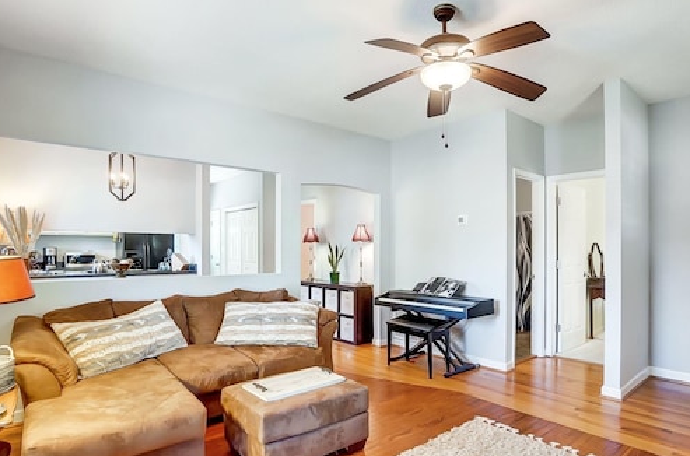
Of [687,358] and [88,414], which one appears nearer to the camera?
[88,414]

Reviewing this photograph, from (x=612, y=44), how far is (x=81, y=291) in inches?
170

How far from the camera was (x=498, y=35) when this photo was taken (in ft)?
6.98

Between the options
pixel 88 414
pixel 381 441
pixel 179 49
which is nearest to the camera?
pixel 88 414

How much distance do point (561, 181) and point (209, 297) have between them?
4048 millimetres

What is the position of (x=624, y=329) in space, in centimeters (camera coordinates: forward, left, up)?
(332, -238, -86)

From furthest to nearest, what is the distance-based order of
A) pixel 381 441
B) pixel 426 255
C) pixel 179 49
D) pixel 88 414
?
pixel 426 255
pixel 179 49
pixel 381 441
pixel 88 414

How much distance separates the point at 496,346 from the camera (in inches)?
166

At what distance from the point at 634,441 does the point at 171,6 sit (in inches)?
156

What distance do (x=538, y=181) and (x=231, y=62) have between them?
3557mm

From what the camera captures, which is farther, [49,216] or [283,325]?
[49,216]

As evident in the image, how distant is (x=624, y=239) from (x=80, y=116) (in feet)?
14.8

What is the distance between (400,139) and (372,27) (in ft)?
8.96

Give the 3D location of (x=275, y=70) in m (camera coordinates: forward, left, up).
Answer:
(3.37, 0.54, 1.24)

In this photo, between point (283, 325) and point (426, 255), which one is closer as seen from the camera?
point (283, 325)

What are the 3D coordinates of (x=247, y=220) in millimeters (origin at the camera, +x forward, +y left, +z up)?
(6811, 1573, 110)

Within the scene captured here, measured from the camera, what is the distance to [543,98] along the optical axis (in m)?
3.87

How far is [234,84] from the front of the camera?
368cm

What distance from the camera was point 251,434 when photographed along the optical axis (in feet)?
7.25

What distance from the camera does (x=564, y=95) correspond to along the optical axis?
3.79 meters

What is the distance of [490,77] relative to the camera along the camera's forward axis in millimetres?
2547

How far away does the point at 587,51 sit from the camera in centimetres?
293

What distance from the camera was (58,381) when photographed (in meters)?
2.48
